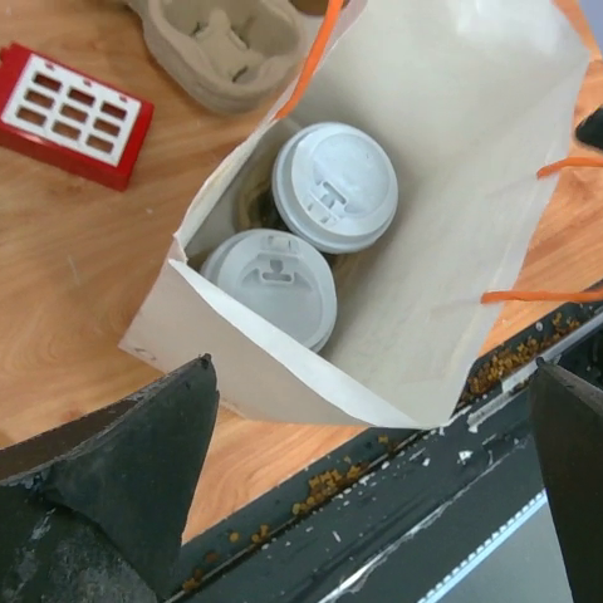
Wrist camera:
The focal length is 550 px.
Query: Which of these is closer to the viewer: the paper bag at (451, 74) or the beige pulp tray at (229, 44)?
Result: the paper bag
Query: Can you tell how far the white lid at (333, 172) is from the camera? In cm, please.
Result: 36.5 centimeters
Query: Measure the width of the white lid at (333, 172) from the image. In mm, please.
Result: 86 millimeters
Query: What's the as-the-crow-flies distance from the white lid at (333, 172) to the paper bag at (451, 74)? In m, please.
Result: 0.099 meters
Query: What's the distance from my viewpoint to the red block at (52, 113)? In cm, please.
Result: 36.6 centimeters
